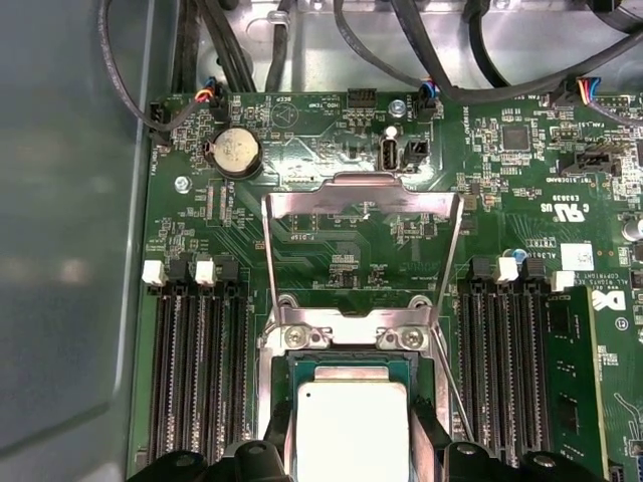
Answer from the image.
In the depth comparison of the point at x=23, y=74 and the point at x=196, y=277, the closer one is the point at x=23, y=74.
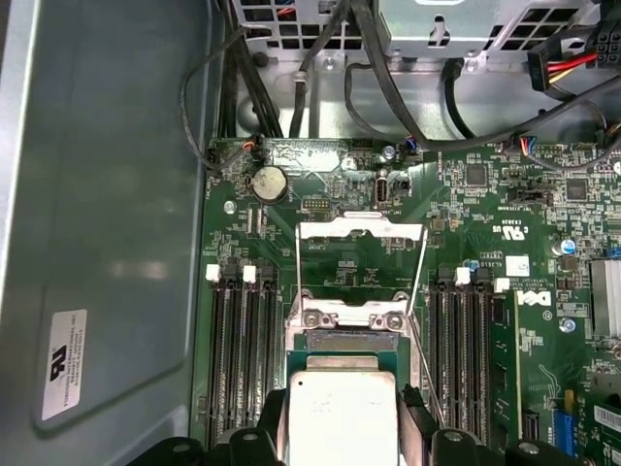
In the depth comparison of the point at x=490, y=292 and the point at x=108, y=136, the closer one is the point at x=108, y=136.
